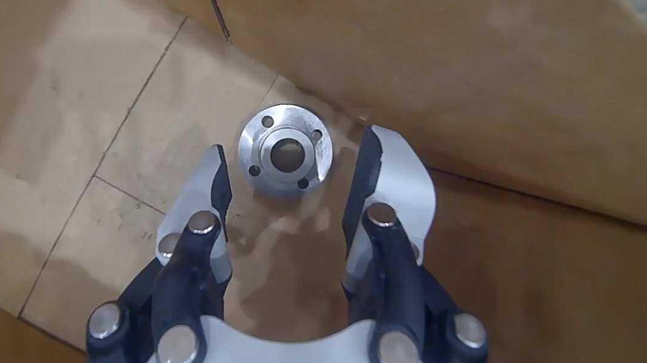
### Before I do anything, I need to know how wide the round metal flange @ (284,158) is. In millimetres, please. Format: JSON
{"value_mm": 54}

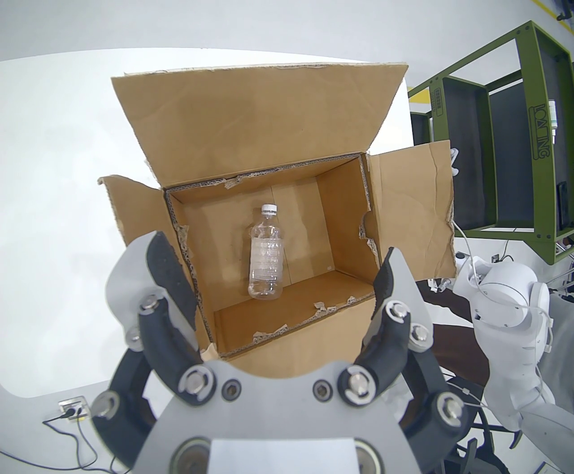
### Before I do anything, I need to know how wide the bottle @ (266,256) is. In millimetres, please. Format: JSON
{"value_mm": 62}

